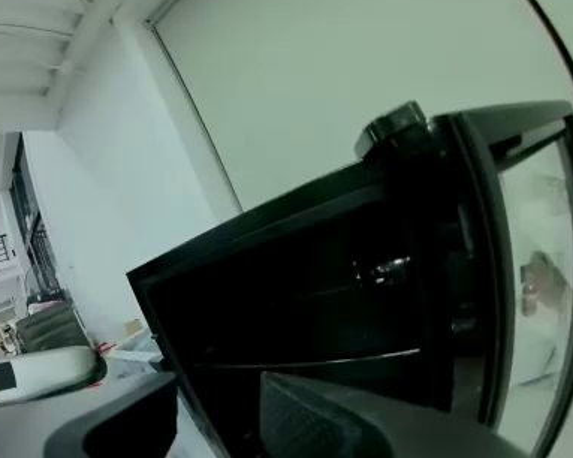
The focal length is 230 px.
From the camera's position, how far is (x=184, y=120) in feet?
3.297

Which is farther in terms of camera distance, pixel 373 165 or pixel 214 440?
pixel 214 440

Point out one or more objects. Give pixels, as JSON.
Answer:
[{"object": "shelf", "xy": [340, 364]}]

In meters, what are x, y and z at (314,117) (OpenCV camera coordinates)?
(0.133, -0.464, 0.945)

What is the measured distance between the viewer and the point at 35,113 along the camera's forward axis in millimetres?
1064

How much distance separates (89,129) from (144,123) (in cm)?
66.0

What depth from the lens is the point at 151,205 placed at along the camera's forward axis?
1.060 m

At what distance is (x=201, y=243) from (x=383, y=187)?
0.572ft

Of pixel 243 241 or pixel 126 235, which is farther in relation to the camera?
pixel 126 235

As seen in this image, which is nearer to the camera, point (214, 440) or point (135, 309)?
point (214, 440)

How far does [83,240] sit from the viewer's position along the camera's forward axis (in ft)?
4.532

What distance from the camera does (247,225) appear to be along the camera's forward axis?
207 millimetres

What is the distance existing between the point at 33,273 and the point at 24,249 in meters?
0.659

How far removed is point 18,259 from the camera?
9.057 feet

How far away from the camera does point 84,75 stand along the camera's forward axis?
1079mm

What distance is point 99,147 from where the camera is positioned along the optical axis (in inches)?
44.62

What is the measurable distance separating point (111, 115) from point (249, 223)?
149.2 cm

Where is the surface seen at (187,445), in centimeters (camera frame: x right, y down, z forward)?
(-29.1, 75.5, 52.1)
